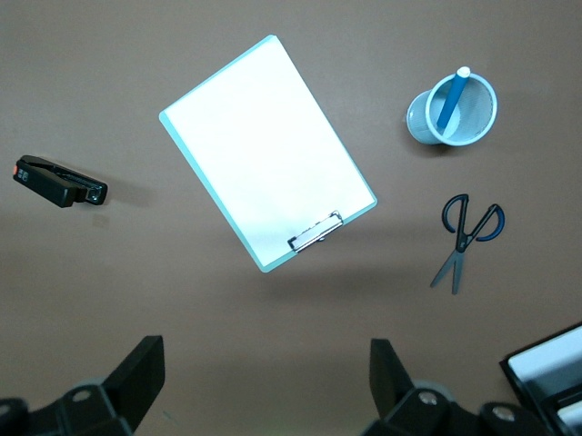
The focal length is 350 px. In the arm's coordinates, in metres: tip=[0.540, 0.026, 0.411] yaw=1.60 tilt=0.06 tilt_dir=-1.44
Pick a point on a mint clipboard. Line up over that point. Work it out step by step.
Mint clipboard: pixel (251, 131)
Going straight down, the gripper lands at: (299, 225)
Gap right in the image ≈ -0.074 m
Gap up in the image ≈ 0.150 m
Image right, in the arm's axes = (cos(yaw), sin(yaw)) = (cos(1.60), sin(1.60)) = (-0.029, 1.000)
Image up, in the arm's axes = (-sin(yaw), cos(yaw)) = (-1.000, -0.029)
Move = gap right · image right + gap up · image up = -0.074 · (-0.029, 1.000) + 0.150 · (-1.000, -0.029) = (-0.148, -0.078) m
Target = tip + move = (0.540, 0.026) + (-0.148, -0.078) = (0.392, -0.052) m
Distance to move = √((-0.148)² + (-0.078)²) = 0.167 m
Lined up before the move (within 0.02 m)? 0.167 ≥ 0.02, so no
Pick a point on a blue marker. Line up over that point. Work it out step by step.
Blue marker: pixel (459, 81)
Going straight down, the gripper lands at: (299, 225)
Gap right in the image ≈ 0.201 m
Gap up in the image ≈ 0.192 m
Image right, in the arm's axes = (cos(yaw), sin(yaw)) = (cos(1.60), sin(1.60)) = (-0.029, 1.000)
Image up, in the arm's axes = (-sin(yaw), cos(yaw)) = (-1.000, -0.029)
Move = gap right · image right + gap up · image up = 0.201 · (-0.029, 1.000) + 0.192 · (-1.000, -0.029) = (-0.198, 0.195) m
Target = tip + move = (0.540, 0.026) + (-0.198, 0.195) = (0.342, 0.221) m
Distance to move = √((-0.198)² + 0.195²) = 0.278 m
Lined up before the move (within 0.02 m)? 0.278 ≥ 0.02, so no
